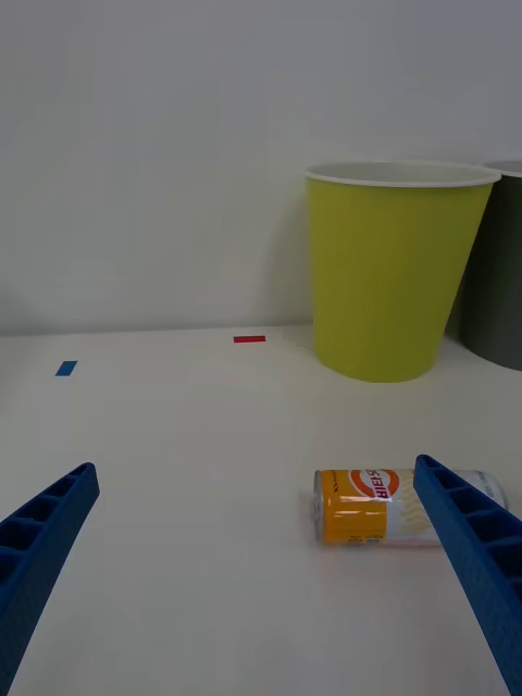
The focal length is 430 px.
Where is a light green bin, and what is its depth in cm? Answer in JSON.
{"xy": [390, 271], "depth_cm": 43.2}
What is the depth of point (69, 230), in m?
0.575
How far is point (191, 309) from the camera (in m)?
0.639
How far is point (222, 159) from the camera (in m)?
0.544
